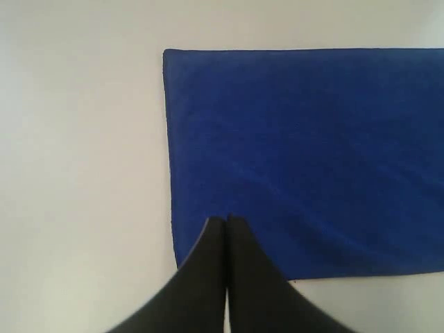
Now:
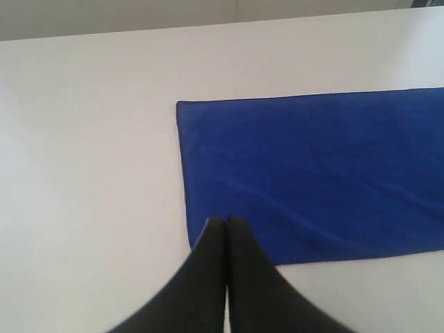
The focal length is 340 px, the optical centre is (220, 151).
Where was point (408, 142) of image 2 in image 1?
out of view
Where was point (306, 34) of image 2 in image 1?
out of view
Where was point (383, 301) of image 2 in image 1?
out of view
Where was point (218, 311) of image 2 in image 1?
on the gripper
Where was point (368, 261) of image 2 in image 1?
[397, 278]
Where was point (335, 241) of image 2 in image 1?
[358, 251]
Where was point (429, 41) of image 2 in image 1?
out of view
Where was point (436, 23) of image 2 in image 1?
out of view
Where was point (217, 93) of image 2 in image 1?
[216, 41]
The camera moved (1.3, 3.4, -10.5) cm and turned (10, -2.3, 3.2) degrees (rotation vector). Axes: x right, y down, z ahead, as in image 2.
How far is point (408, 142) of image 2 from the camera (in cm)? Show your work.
Same point in image 1: out of view, so can't triangulate
Depth by eye ≈ 50.6 cm
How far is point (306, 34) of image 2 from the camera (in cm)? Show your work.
Same point in image 1: out of view, so can't triangulate
Depth by eye ≈ 73.3 cm
